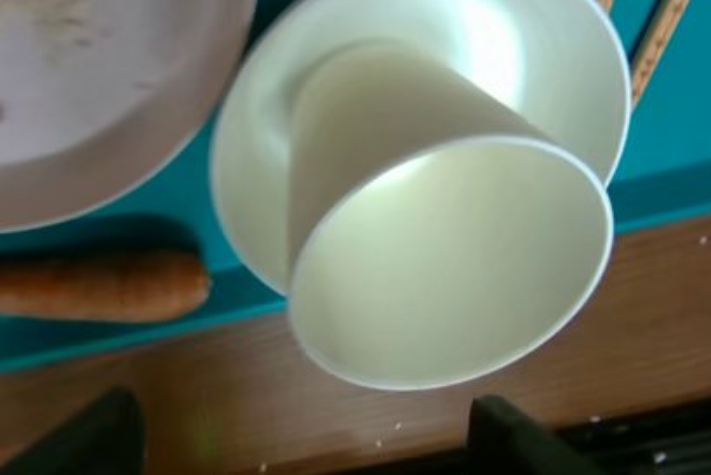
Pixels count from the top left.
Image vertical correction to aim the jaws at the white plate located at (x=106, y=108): up
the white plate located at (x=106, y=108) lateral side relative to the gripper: left
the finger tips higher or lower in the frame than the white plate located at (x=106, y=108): lower
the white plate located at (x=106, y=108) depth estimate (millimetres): 186
